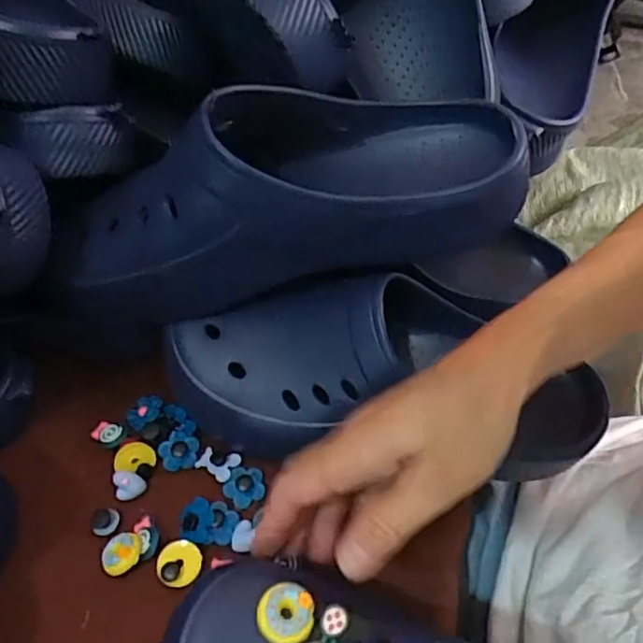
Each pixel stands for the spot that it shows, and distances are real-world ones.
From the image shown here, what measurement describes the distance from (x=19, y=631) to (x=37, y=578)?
1.05 inches

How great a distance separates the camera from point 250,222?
1.008ft

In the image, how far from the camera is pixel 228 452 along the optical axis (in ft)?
1.24

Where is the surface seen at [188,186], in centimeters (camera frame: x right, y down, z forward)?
(-6.8, -6.9, 30.4)

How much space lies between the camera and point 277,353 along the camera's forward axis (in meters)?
0.35

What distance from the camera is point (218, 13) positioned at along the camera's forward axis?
39.9 cm

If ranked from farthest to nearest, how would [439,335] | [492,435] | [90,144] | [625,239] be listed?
[439,335] → [90,144] → [625,239] → [492,435]

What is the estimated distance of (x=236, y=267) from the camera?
0.33m

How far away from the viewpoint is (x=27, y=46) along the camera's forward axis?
1.033 ft

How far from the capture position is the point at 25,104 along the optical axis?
330 mm

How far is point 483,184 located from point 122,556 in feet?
0.91

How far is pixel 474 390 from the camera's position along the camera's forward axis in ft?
0.81

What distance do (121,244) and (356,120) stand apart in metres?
0.16

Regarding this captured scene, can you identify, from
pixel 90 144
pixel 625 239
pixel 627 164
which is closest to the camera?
pixel 625 239

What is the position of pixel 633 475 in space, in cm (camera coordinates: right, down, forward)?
(21.2, 10.4, 40.6)

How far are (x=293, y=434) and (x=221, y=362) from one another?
0.202 ft

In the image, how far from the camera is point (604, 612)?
1.140 ft

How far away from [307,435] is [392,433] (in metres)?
0.11

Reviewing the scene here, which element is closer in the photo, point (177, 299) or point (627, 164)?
point (177, 299)

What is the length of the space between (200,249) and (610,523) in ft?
1.04

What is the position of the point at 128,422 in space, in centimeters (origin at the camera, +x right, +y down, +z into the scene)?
(-12.5, 6.6, 38.8)

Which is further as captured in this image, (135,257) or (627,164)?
(627,164)
